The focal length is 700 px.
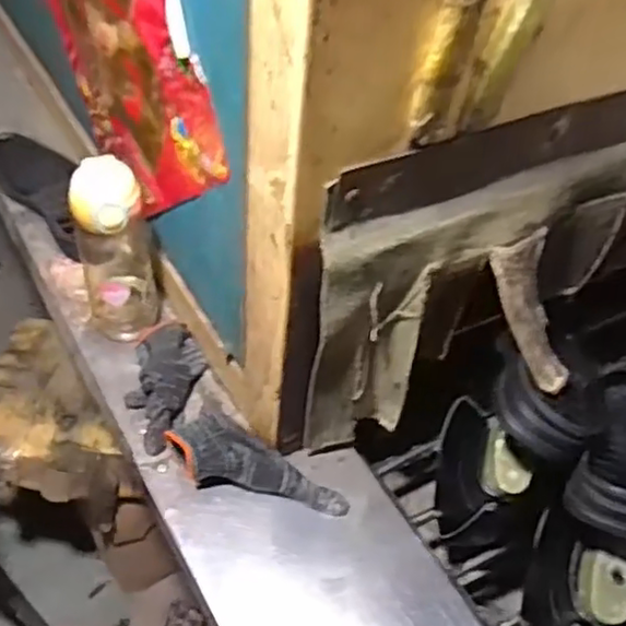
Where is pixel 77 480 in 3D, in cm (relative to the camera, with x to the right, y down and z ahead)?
(-35.7, 25.5, 98.9)

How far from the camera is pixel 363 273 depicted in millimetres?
555

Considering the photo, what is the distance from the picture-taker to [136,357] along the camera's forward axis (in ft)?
2.508

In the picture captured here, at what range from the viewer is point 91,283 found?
779mm

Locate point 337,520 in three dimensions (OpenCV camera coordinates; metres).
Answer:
(0.022, 0.204, 0.649)

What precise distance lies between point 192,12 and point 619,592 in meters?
0.535

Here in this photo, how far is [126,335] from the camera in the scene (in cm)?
81.4

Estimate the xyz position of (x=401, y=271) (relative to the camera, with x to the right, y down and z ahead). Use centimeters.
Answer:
(6.4, -2.2, 57.8)

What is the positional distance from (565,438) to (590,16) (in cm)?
28.4

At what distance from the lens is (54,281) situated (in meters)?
0.845

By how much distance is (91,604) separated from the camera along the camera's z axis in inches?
48.43

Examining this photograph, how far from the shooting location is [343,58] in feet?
1.449

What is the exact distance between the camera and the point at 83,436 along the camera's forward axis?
1002 mm

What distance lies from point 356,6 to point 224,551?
43.2cm

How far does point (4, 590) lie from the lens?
996 millimetres
